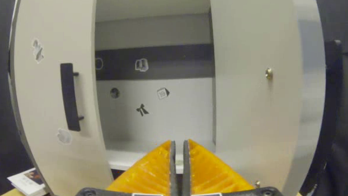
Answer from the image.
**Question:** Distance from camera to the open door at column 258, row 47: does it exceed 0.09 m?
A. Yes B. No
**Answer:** A

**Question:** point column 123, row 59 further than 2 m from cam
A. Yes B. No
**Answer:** B

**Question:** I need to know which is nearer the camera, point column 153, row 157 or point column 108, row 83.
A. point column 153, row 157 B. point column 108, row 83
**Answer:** A

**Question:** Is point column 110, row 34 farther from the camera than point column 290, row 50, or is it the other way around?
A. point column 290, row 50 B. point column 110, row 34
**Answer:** B

